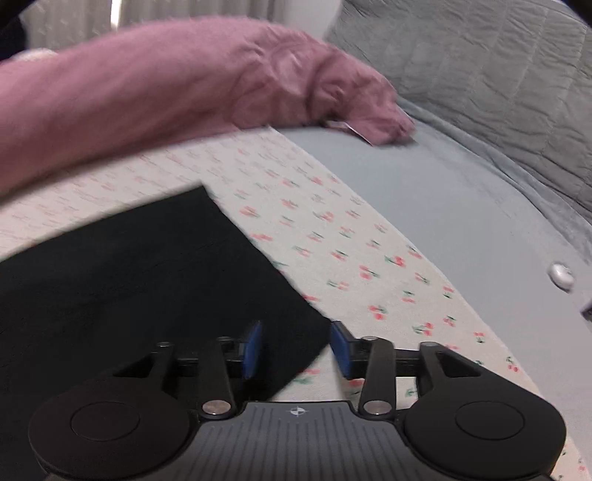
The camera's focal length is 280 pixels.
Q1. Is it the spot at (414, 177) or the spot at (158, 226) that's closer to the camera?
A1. the spot at (158, 226)

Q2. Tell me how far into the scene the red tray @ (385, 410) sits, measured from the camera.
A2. I don't see the red tray anywhere in the frame.

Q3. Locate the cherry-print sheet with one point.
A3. (333, 237)

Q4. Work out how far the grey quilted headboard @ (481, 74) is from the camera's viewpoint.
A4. 0.514 m

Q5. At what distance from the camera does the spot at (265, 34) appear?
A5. 0.406 m

